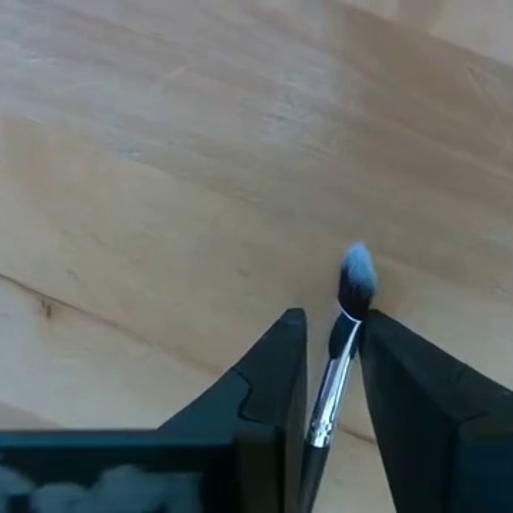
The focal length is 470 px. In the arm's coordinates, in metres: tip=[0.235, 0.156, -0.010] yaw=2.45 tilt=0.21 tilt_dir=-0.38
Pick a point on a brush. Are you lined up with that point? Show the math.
Brush: at (359, 272)
Where the gripper would land: (344, 323)
Error right in the image ≈ 0.003 m
Error up in the image ≈ 0.013 m
Image right, in the arm's axes = (cos(yaw), sin(yaw)) = (cos(2.45), sin(2.45)) = (-0.770, 0.638)
Image up, in the arm's axes = (-sin(yaw), cos(yaw)) = (-0.638, -0.770)
Move = error right · image right + error up · image up = 0.003 · (-0.770, 0.638) + 0.013 · (-0.638, -0.770) = (-0.011, -0.008) m
Goal = tip + move = (0.235, 0.156) + (-0.011, -0.008) = (0.224, 0.148) m
Distance to move = √((-0.011)² + (-0.008)²) = 0.014 m
Lined up (within 0.02 m)? 0.014 < 0.02, so yes
